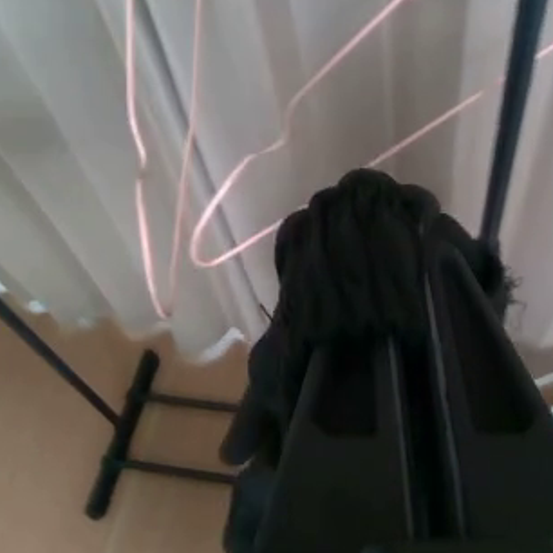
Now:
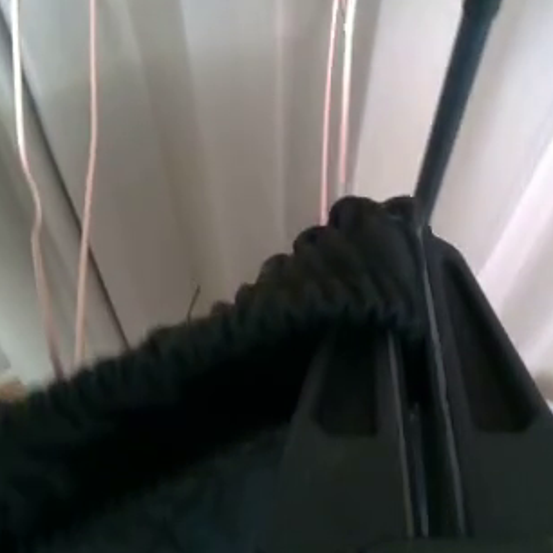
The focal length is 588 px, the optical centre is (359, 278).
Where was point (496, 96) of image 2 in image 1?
out of view
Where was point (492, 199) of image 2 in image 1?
out of view
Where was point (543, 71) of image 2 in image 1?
out of view
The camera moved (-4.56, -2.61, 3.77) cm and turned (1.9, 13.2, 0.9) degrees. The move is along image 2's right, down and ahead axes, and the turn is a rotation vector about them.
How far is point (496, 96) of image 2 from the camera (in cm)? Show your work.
Match in image 1: out of view, so can't triangulate
Estimated depth ≈ 69.0 cm
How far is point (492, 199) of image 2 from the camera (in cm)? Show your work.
Match in image 1: out of view, so can't triangulate
Estimated depth ≈ 82.7 cm
